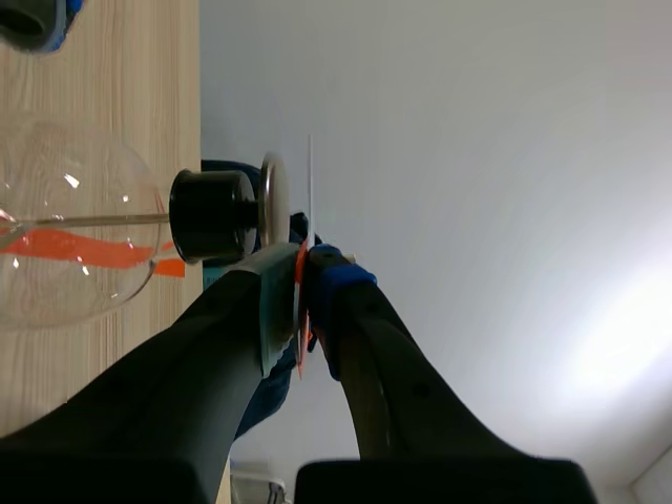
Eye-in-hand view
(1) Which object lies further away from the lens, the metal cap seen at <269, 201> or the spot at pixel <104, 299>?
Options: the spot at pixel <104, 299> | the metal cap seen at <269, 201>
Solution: the spot at pixel <104, 299>
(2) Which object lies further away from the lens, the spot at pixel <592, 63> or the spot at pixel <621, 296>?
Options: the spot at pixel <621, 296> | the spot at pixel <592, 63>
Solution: the spot at pixel <621, 296>
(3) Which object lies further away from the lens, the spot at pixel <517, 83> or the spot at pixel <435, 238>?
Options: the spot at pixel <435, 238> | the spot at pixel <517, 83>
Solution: the spot at pixel <435, 238>
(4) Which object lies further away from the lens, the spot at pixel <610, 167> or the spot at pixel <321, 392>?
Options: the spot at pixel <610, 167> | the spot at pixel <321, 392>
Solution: the spot at pixel <321, 392>
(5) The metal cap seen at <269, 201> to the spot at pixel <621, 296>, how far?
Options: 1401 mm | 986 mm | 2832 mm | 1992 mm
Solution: 1401 mm
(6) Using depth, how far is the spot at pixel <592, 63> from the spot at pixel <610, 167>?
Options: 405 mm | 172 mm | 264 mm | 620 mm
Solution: 264 mm
